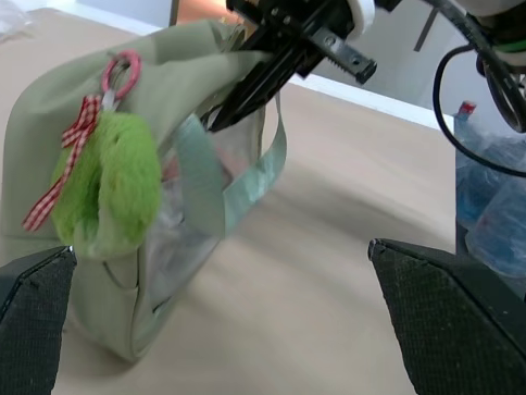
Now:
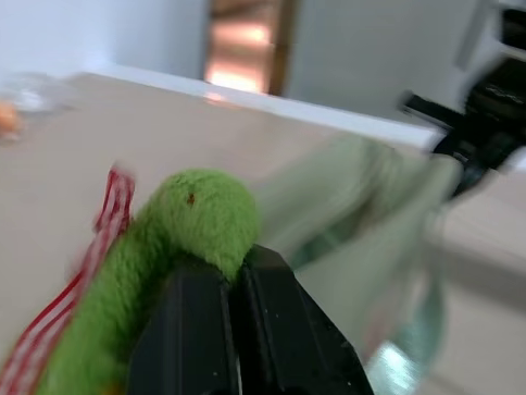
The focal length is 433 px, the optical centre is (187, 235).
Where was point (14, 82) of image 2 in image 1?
out of view
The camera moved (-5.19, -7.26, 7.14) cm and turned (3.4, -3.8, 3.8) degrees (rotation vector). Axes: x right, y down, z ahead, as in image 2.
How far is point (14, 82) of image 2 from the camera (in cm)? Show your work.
In image 1: out of view, so can't triangulate
Depth ≈ 60.5 cm
